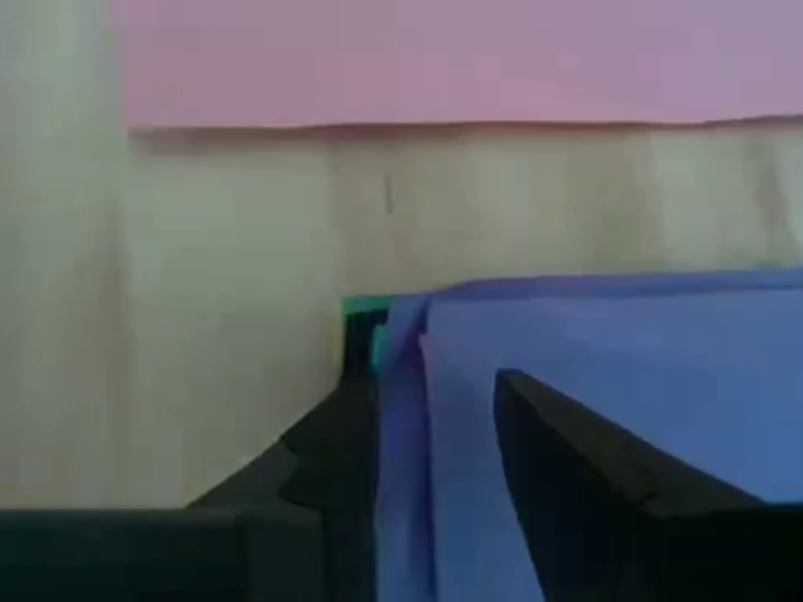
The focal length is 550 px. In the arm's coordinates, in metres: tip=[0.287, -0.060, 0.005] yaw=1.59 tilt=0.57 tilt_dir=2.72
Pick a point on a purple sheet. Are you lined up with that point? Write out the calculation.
Purple sheet: pixel (449, 566)
Where the gripper would land: (435, 395)
Offset right in the picture ≈ 0.003 m
Offset up in the picture ≈ -0.035 m
Picture right, in the arm's axes = (cos(yaw), sin(yaw)) = (cos(1.59), sin(1.59)) = (-0.019, 1.000)
Picture up, in the arm's axes = (-sin(yaw), cos(yaw)) = (-1.000, -0.019)
Move = offset right * picture right + offset up * picture up = 0.003 * (-0.019, 1.000) + (-0.035) * (-1.000, -0.019) = (0.035, 0.004) m
New position = tip + move = (0.287, -0.060) + (0.035, 0.004) = (0.322, -0.056) m
Distance to move = sqrt(0.035^2 + 0.004^2) = 0.035 m
Lined up (within 0.02 m)? 0.035 >= 0.02, so no
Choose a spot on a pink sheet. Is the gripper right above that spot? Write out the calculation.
Pink sheet: pixel (233, 64)
Where the gripper would land: (435, 395)
Offset right in the picture ≈ -0.045 m
Offset up in the picture ≈ 0.072 m
Picture right, in the arm's axes = (cos(yaw), sin(yaw)) = (cos(1.59), sin(1.59)) = (-0.019, 1.000)
Picture up, in the arm's axes = (-sin(yaw), cos(yaw)) = (-1.000, -0.019)
Move = offset right * picture right + offset up * picture up = -0.045 * (-0.019, 1.000) + 0.072 * (-1.000, -0.019) = (-0.071, -0.046) m
New position = tip + move = (0.287, -0.060) + (-0.071, -0.046) = (0.216, -0.106) m
Distance to move = sqrt((-0.071)^2 + (-0.046)^2) = 0.085 m
Lined up (within 0.02 m)? 0.085 >= 0.02, so no
